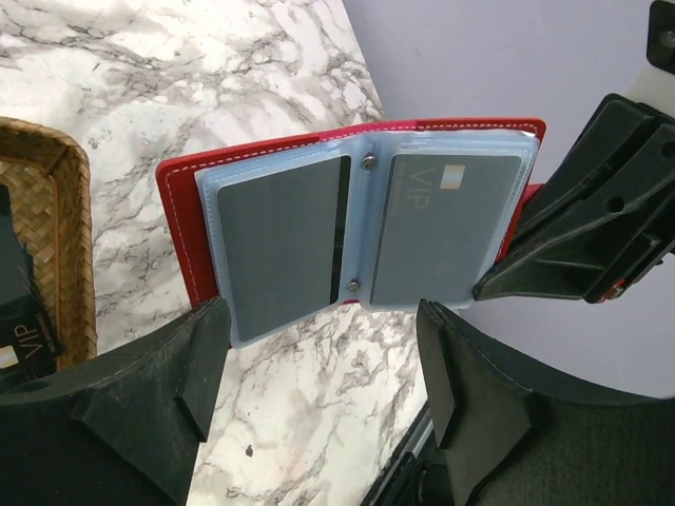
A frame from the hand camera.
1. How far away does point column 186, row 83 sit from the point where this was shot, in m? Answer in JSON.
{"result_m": 0.38}
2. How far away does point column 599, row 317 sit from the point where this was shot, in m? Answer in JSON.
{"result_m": 0.63}
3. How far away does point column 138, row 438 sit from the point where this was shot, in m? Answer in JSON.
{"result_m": 0.08}
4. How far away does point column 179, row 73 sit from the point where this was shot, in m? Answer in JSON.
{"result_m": 0.38}
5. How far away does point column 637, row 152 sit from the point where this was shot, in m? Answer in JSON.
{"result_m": 0.21}
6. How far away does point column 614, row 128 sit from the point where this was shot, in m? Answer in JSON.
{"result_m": 0.21}
